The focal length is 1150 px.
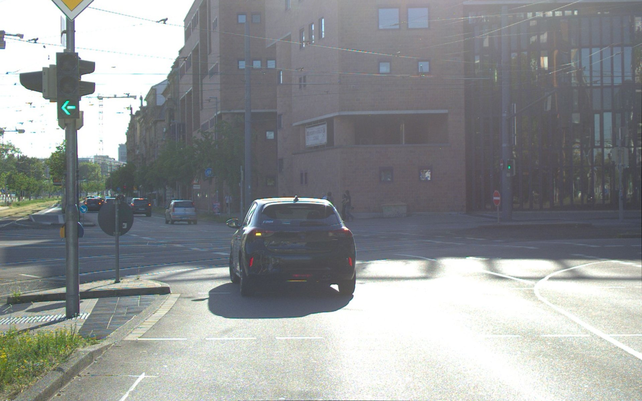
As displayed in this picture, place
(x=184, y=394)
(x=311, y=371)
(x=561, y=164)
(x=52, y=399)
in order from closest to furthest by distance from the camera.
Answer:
(x=52, y=399) → (x=184, y=394) → (x=311, y=371) → (x=561, y=164)

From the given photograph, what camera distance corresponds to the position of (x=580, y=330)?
1256 cm

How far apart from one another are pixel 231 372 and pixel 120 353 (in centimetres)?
155

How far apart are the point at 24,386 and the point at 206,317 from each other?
207 inches

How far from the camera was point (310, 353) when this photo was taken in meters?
10.6

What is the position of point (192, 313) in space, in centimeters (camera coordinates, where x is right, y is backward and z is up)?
(-156, -1412, -144)

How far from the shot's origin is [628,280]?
65.1 ft

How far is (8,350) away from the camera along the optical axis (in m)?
9.35

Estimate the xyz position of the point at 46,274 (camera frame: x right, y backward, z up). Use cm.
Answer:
(-557, -2341, -158)

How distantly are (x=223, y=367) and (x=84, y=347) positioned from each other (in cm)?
120

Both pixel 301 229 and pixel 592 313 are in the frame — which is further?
pixel 301 229

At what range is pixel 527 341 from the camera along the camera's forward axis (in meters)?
11.6

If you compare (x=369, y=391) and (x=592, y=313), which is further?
(x=592, y=313)

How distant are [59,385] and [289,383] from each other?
1.78 meters

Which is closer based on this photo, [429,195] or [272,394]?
[272,394]

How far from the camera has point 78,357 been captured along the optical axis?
958cm

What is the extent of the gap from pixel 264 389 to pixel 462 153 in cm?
6255

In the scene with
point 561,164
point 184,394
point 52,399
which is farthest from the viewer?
point 561,164

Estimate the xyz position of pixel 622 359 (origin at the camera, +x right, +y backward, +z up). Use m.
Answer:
(2.76, -10.43, -1.48)

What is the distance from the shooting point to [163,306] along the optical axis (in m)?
15.1

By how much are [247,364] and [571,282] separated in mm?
10692

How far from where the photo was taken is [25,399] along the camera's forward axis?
7816 mm

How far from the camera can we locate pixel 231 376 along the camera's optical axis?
9298mm
